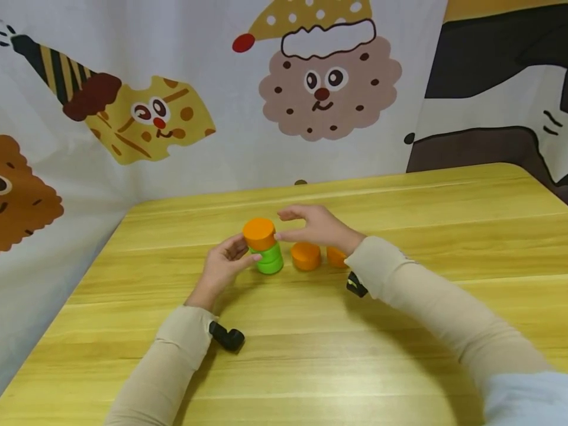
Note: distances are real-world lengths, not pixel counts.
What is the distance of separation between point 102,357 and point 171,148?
1.536 ft

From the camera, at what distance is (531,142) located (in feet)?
2.02

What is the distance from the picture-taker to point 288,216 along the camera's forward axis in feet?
1.52

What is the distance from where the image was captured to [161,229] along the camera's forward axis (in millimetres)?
676

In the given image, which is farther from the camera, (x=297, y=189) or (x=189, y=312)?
(x=297, y=189)

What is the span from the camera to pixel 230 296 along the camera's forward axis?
1.624ft

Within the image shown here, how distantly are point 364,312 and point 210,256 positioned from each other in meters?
0.27

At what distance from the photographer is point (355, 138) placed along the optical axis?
63.5 centimetres

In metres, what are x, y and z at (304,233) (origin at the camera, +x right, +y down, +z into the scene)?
(0.030, 0.034, 0.405)

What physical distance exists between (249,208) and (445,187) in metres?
0.47

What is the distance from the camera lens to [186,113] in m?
0.58

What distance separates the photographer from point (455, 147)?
2.192ft

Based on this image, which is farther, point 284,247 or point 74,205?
point 74,205

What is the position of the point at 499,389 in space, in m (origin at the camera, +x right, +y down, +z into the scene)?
(0.178, 0.161, 0.225)

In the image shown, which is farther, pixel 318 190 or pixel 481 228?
pixel 318 190

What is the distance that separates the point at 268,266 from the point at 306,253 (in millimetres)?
74

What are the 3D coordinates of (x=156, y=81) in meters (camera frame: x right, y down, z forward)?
(-0.239, -0.272, 0.526)

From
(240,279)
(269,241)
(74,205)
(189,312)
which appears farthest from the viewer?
(74,205)

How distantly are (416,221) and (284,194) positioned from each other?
31.9cm

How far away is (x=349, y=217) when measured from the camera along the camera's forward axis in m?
0.59

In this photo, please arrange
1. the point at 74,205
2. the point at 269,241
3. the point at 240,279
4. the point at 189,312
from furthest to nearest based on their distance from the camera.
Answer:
the point at 74,205 → the point at 240,279 → the point at 269,241 → the point at 189,312

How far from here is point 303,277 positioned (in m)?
0.51

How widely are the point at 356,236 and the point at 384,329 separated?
167 millimetres
